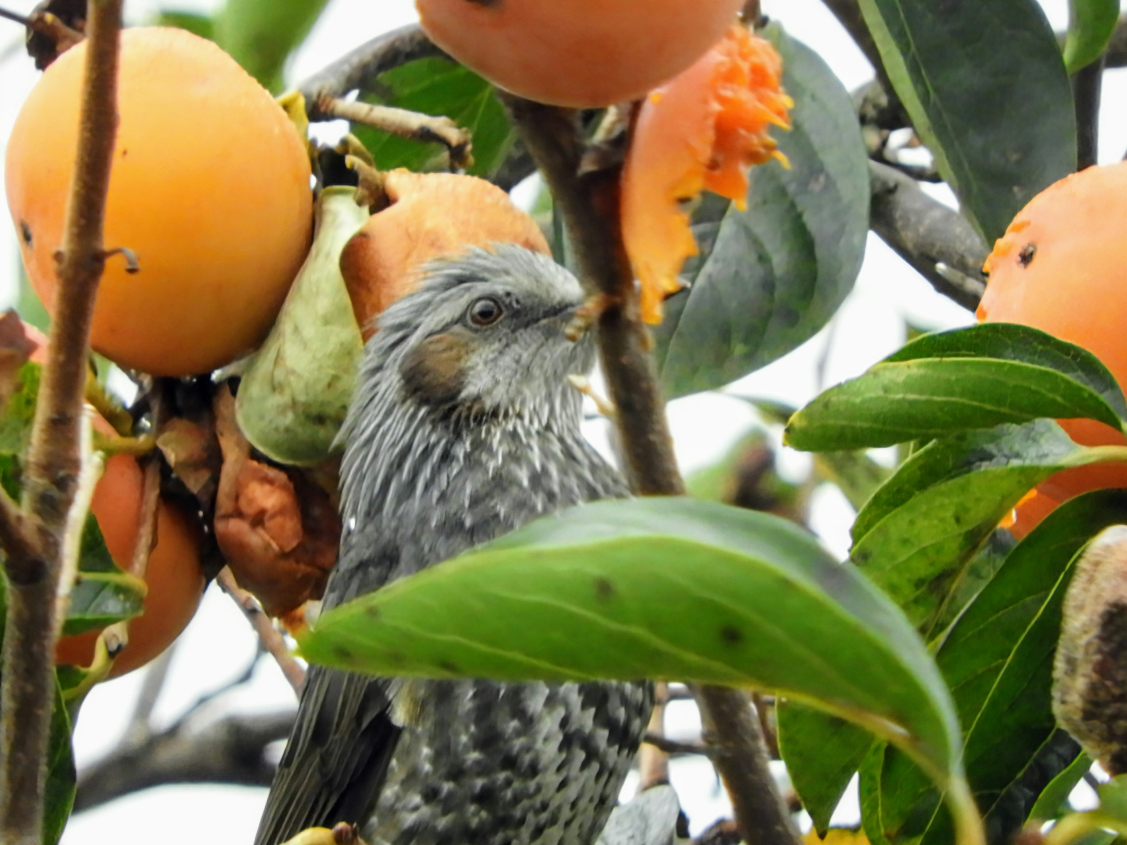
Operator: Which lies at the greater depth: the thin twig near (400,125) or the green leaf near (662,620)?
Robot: The farther one is the thin twig.
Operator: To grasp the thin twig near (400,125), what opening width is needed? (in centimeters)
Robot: It's about 0.6 cm across.
